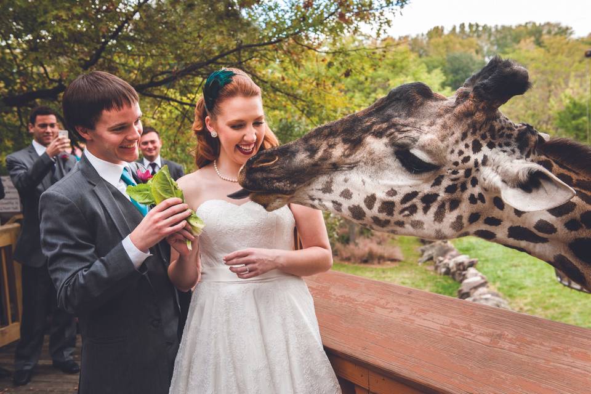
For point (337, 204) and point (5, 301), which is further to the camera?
point (5, 301)

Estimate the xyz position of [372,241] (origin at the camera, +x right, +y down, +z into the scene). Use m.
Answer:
(2.52, 1.46, 13.65)

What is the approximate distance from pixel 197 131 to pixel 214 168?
252mm

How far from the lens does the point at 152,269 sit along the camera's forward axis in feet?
6.52

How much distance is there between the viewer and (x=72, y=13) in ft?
13.7

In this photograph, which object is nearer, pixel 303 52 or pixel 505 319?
pixel 505 319

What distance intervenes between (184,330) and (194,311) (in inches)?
4.1

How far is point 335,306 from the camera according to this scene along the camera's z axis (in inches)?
107

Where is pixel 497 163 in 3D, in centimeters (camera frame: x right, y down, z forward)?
(82, -14, 170)

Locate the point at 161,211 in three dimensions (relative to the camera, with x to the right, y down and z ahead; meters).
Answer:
(-0.54, 0.06, 1.70)

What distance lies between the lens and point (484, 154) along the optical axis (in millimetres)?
1729

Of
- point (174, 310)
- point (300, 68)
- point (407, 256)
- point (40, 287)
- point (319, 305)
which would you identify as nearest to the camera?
point (174, 310)

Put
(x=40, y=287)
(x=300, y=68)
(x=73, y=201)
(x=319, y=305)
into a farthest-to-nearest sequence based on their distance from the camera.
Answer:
(x=300, y=68), (x=40, y=287), (x=319, y=305), (x=73, y=201)

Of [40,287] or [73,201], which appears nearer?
[73,201]

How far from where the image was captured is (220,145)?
2.35 m

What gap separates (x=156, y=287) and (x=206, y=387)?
516mm

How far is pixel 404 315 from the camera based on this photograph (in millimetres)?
2500

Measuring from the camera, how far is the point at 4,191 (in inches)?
194

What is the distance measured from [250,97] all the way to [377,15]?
351 centimetres

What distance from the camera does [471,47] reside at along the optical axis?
36.9m

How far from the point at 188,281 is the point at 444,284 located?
9.60 meters

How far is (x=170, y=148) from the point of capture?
249 inches

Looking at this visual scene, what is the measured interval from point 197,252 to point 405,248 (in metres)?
13.6
